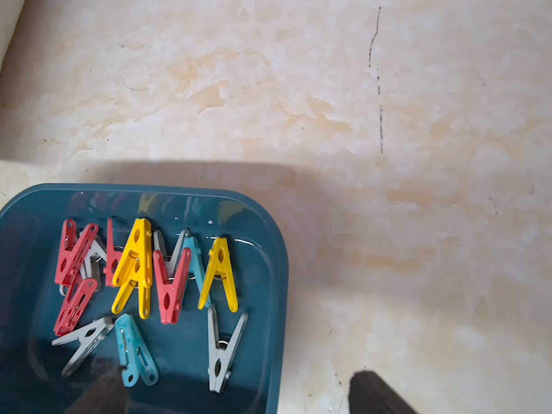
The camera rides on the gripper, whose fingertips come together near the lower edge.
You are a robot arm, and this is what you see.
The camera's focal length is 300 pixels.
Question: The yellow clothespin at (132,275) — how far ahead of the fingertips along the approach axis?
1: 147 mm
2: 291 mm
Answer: 1

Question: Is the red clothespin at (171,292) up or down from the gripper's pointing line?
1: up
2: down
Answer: 2

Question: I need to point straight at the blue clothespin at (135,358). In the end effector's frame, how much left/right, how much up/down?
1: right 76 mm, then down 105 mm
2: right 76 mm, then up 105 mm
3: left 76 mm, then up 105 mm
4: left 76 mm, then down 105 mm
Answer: 4

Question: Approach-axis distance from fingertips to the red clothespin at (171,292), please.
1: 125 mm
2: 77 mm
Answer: 1

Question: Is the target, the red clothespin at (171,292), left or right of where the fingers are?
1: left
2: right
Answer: 1

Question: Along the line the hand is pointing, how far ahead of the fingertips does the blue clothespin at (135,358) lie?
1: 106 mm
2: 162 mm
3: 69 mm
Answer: 1

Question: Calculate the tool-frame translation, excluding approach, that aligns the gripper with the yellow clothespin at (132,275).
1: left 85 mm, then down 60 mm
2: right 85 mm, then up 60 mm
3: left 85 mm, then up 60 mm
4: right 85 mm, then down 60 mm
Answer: 1

